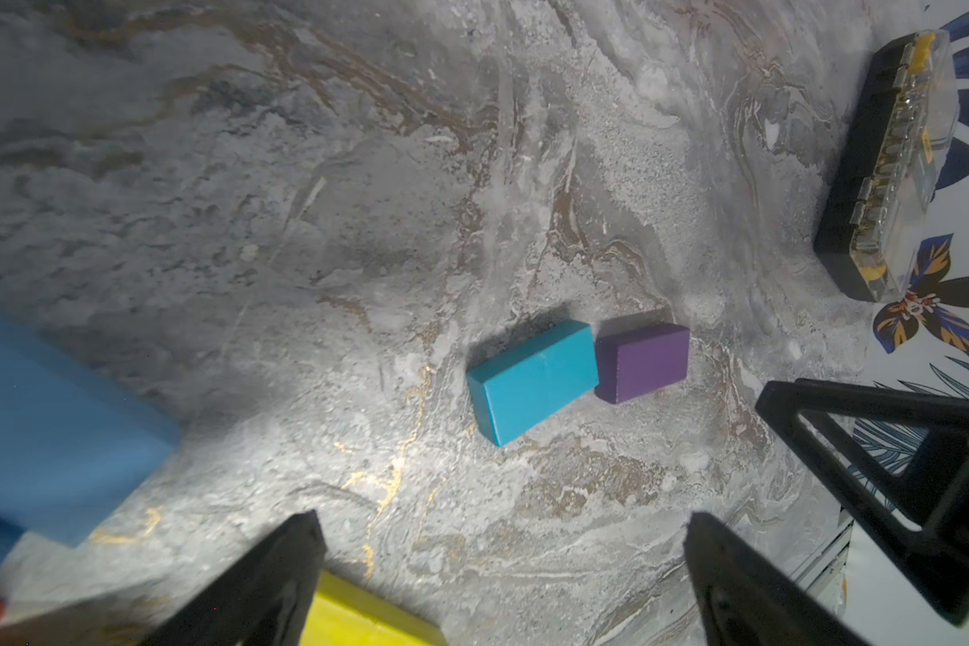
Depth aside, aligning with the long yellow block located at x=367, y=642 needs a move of two inches left and three inches down.
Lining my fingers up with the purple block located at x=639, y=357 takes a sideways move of three inches right.
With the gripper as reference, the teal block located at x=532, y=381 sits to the right.
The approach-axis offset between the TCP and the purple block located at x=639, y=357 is four inches.
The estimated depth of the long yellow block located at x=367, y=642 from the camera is six inches.
